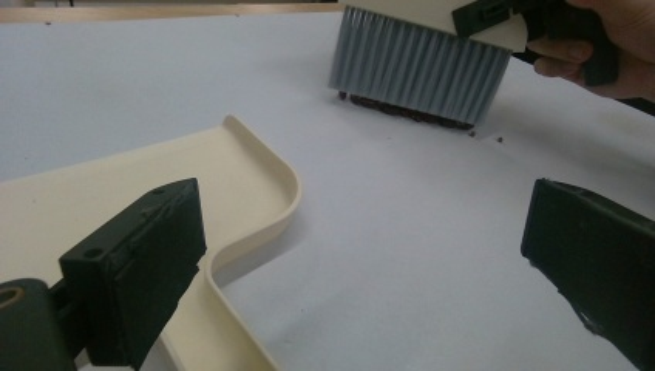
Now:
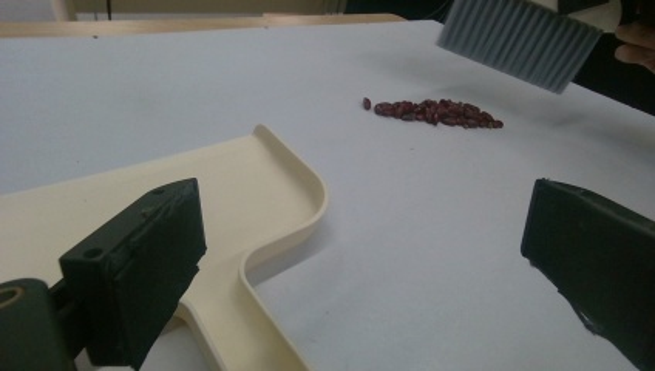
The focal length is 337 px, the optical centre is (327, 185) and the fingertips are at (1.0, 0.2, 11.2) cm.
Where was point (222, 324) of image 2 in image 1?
[188, 329]
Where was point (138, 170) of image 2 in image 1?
[95, 166]
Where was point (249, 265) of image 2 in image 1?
[218, 263]
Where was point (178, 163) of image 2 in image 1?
[141, 157]
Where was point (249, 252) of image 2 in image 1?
[218, 249]
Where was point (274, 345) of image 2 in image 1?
[243, 350]
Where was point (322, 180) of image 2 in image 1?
[295, 172]
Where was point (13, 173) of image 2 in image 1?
out of view
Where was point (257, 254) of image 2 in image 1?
[227, 251]
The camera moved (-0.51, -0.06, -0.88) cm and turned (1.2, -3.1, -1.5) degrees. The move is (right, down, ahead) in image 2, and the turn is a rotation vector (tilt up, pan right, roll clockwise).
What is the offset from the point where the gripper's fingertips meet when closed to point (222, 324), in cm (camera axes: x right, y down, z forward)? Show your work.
Same point in image 1: (188, 329)
Lens distortion: small
Without the rotation = (188, 329) rotated by (-1.2, 3.1, 1.5) degrees = (204, 331)
Parallax in x = 204 − 222 = -18 px
Pixels from centre = 204 − 327 = -123 px
Depth = (focal length × move right − pixels from centre × move ahead) / parallax = (337 × (-0.51) − (-123) × (-0.88)) / (-18) = (-171.87 − 108.24) / (-18) = -280.11 / (-18) = 15.6 cm
Right of the camera = (x − centre x) × depth / focal length = (222 − 327) × 15.6 / 337 = -4.9 cm
Down from the camera = (y − centre y) × depth / focal length = (324 − 185) × 15.6 / 337 = 6.4 cm
Offset = (right, down, depth) − fingertips = (-4.9, 6.4, 15.6) − (1.0, 0.2, 11.2) = (-5.9, 6.2, 4.4) cm
Would the fingertips close on that exact spot? no
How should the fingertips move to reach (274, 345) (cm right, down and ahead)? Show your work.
Same point in image 1: (243, 350)
Lens distortion: small
Without the rotation = (243, 350) rotated by (-1.2, 3.1, 1.5) degrees = (257, 355)
Parallax in x = 257 − 274 = -17 px
Pixels from centre = 257 − 327 = -70 px
Depth = (focal length × move right − pixels from centre × move ahead) / parallax = (337 × (-0.51) − (-70) × (-0.88)) / (-17) = (-171.87 − 61.6) / (-17) = -233.47 / (-17) = 13.7 cm
Right of the camera = (x − centre x) × depth / focal length = (274 − 327) × 13.7 / 337 = -2.2 cm
Down from the camera = (y − centre y) × depth / focal length = (345 − 185) × 13.7 / 337 = 6.5 cm
Offset = (right, down, depth) − fingertips = (-2.2, 6.5, 13.7) − (1.0, 0.2, 11.2) = (-3.2, 6.3, 2.5) cm
Would the fingertips close on that exact spot? no
